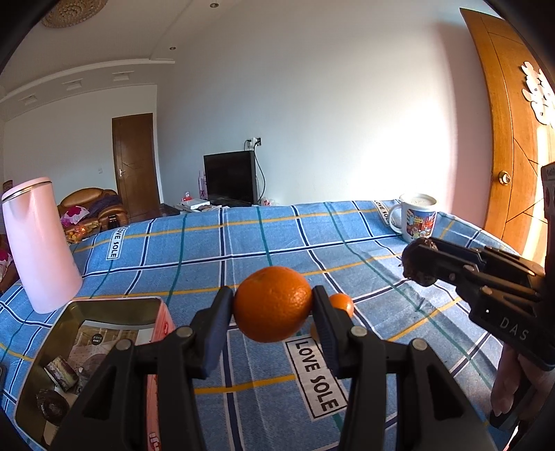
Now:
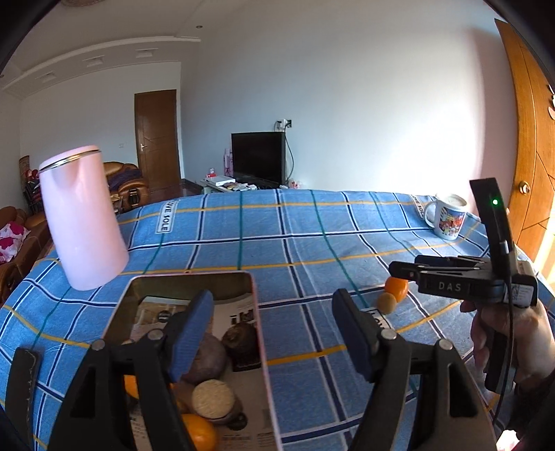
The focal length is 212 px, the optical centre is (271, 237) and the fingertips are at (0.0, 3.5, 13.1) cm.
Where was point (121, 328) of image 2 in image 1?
[60, 348]
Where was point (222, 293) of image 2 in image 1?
[146, 318]
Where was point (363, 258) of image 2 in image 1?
[307, 276]
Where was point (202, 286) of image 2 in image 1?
[127, 311]
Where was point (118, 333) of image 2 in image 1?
[57, 353]
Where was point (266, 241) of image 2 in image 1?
[204, 264]
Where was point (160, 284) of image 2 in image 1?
[94, 308]
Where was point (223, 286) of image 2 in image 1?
[146, 311]
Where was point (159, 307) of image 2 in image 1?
[93, 330]
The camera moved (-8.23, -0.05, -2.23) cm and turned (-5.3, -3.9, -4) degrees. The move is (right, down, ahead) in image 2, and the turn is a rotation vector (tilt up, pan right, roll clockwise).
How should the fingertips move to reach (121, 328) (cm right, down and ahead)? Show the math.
In image 1: (60, 348)
Lens distortion: too large to triangulate
Estimated depth ≈ 16.7 cm
Right of the camera ≈ -15.8 cm
Down from the camera ≈ 9.5 cm
From the fingertips = (right, down, depth) - fingertips = (-15.8, 9.5, 16.7) - (0.0, 3.5, 13.1) = (-15.8, 6.0, 3.6) cm
Is that point where the fingertips would close? no
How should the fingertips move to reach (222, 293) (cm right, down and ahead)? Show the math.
In image 1: (146, 318)
Lens distortion: too large to triangulate
Estimated depth ≈ 24.2 cm
Right of the camera ≈ -5.8 cm
Down from the camera ≈ 6.6 cm
From the fingertips = (right, down, depth) - fingertips = (-5.8, 6.6, 24.2) - (0.0, 3.5, 13.1) = (-5.8, 3.1, 11.1) cm
Is that point where the fingertips would close? no
